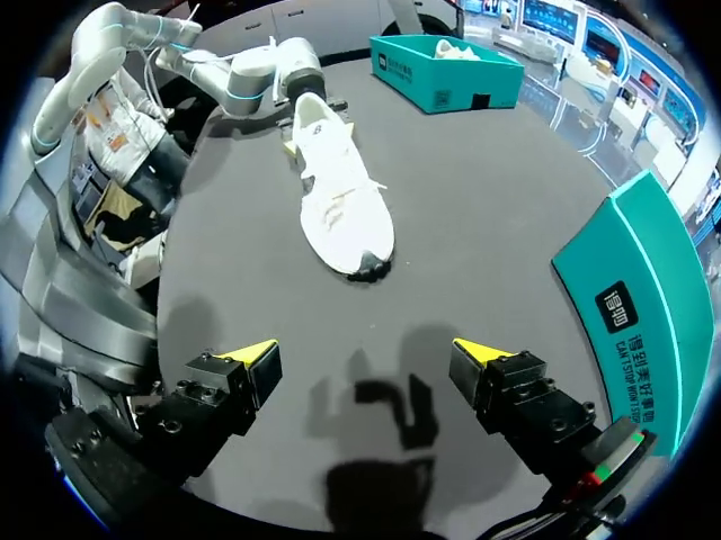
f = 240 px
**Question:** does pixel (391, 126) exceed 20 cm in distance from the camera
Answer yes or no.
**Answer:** yes

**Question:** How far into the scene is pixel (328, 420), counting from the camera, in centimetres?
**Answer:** That's 21.3 cm.

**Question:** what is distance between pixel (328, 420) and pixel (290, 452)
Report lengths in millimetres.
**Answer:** I get 67 mm.

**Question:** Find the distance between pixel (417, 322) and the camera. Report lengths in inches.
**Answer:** Around 10.0 in.

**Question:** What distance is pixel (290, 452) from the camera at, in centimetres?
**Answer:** About 19.5 cm.

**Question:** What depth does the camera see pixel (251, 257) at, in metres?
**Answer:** Looks like 0.322 m.

